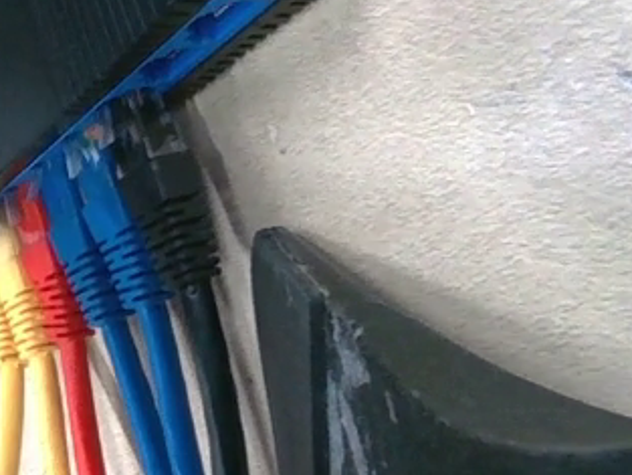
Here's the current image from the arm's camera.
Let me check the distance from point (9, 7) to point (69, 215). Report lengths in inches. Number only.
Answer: 1.6
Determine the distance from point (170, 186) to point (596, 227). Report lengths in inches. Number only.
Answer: 2.6
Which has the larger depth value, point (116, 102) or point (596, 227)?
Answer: point (116, 102)
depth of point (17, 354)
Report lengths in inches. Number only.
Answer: 7.4
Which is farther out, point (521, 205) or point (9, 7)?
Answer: point (9, 7)
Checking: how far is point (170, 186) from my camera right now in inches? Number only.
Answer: 5.8
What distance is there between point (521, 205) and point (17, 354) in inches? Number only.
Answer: 4.6
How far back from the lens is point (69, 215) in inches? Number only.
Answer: 6.5
